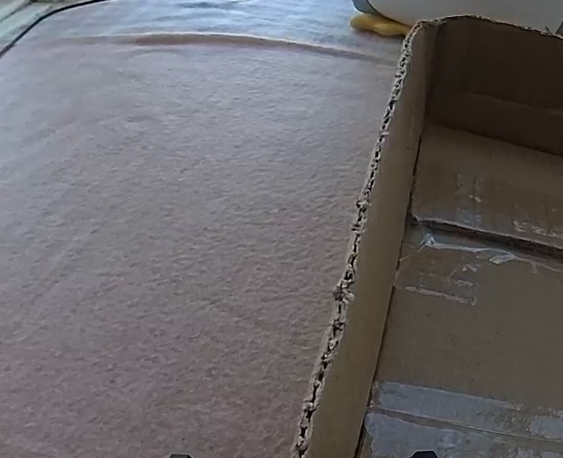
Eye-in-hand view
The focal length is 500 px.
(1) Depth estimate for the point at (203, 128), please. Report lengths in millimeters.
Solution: 246 millimetres.
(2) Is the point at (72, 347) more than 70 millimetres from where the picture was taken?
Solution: Yes.
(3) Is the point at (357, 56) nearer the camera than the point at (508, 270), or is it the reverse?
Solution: The point at (508, 270).
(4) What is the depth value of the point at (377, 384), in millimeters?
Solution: 136 millimetres.
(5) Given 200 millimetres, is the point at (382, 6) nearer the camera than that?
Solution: No.
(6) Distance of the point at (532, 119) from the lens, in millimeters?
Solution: 223 millimetres.
